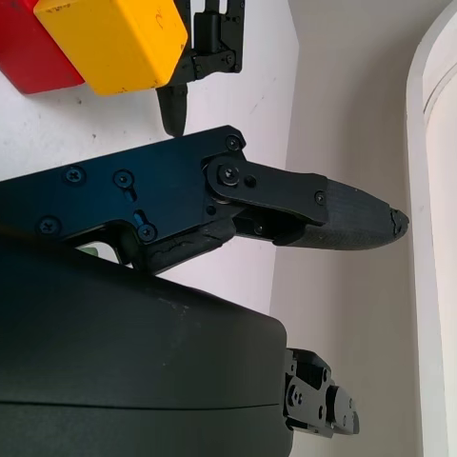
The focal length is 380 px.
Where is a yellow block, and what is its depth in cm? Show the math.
Pixel: (125, 45)
Edge pixels: (61, 47), (183, 47)
Span in pixels = 183 - 61 = 122 px
Physical span: about 6.2 cm
Depth = focal length * physical span / span in pixels = 380 * 6.2 / 122 = 19.3 cm
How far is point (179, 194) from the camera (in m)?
0.086
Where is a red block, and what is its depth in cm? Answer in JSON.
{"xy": [6, 29], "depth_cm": 18.4}
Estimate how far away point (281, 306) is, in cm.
70.5
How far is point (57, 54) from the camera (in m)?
0.191
